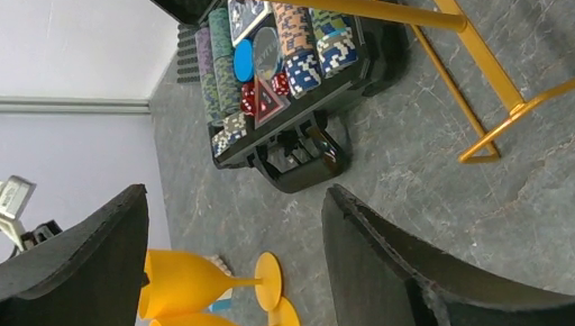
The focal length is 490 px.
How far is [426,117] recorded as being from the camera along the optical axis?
0.422 metres

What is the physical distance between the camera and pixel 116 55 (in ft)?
3.115

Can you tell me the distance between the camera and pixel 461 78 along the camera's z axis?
0.392m

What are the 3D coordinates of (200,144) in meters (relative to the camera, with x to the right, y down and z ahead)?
(-0.155, -0.033, 0.846)

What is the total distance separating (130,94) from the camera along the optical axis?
1.107 meters

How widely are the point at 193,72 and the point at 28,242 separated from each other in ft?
1.412

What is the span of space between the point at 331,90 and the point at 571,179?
0.642 ft

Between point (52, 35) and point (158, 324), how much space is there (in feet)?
1.943

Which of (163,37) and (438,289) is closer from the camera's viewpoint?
(438,289)

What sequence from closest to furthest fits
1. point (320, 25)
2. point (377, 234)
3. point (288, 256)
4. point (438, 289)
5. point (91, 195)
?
1. point (438, 289)
2. point (377, 234)
3. point (320, 25)
4. point (288, 256)
5. point (91, 195)

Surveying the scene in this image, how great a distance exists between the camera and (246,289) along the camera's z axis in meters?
0.715

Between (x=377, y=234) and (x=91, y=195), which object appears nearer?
(x=377, y=234)

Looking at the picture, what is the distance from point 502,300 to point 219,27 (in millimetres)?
592

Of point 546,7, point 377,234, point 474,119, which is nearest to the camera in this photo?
point 377,234

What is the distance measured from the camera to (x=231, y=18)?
591mm

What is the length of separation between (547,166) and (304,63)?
21.9 centimetres

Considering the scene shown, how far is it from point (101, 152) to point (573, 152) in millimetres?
968

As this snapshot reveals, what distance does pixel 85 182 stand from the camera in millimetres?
1036

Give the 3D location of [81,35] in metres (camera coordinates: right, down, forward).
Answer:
(-0.387, -0.239, 0.865)

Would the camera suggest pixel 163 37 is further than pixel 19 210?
Yes

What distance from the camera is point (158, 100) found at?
1035mm

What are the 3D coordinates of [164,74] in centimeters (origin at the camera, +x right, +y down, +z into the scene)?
(-25.9, -18.5, 99.1)

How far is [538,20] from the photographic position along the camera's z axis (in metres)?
0.338
